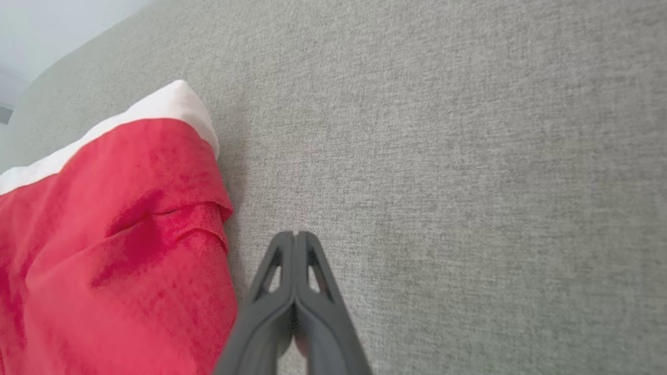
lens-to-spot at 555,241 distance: 12.4 cm
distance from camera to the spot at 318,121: 18.4 cm
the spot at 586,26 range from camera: 13.9 cm
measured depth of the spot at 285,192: 18.0 cm
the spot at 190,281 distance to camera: 15.1 cm
